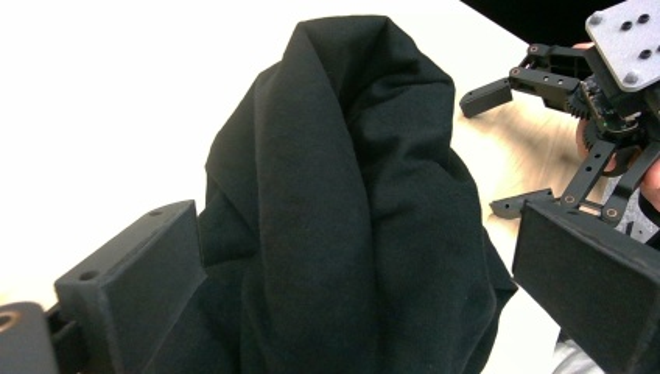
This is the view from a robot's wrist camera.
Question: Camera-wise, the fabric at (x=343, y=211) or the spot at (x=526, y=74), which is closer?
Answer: The fabric at (x=343, y=211)

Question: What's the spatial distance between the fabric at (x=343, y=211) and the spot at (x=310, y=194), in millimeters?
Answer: 14 mm

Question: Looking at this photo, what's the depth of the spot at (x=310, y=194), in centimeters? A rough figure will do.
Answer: 12 cm

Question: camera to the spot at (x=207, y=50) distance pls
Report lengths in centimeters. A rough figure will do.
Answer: 28 cm

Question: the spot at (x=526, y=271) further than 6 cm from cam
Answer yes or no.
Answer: Yes

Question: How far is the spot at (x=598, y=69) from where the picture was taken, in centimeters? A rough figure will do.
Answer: 20 cm

